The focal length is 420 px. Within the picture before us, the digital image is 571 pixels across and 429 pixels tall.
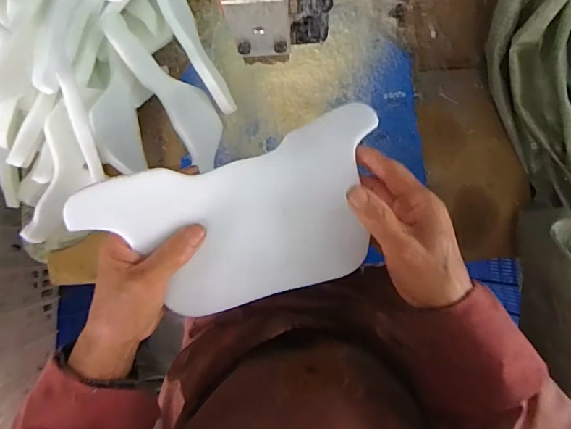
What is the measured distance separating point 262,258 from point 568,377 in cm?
33.3

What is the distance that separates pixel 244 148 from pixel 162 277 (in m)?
0.25

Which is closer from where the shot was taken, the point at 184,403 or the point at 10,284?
the point at 184,403

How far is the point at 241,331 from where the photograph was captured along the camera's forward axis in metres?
0.55

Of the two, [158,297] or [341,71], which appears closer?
[158,297]

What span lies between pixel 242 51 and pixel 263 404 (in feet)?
1.05

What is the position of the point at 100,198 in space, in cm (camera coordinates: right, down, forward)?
(-13.4, -1.1, 30.7)

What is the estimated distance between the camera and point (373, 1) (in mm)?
540

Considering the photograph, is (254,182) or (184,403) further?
(184,403)

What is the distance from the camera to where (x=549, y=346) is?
1.433 ft

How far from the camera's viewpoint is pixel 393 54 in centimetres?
53.1

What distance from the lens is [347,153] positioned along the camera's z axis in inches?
14.58

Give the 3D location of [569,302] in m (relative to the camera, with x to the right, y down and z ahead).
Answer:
(0.279, 0.086, 0.415)

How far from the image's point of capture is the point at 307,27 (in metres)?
0.28

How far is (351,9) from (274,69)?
0.13 metres

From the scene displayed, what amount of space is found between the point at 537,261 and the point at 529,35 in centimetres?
23.7

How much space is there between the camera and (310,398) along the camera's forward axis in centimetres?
40.1

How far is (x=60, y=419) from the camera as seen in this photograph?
32.2 cm

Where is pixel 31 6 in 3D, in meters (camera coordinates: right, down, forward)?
(-0.235, -0.192, 0.391)

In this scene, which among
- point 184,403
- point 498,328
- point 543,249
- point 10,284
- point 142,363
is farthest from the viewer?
point 142,363

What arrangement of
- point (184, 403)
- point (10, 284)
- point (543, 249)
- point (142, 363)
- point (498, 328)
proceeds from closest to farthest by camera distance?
point (498, 328)
point (543, 249)
point (184, 403)
point (10, 284)
point (142, 363)

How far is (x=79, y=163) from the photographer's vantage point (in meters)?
0.45

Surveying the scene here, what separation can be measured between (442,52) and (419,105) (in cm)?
7.6
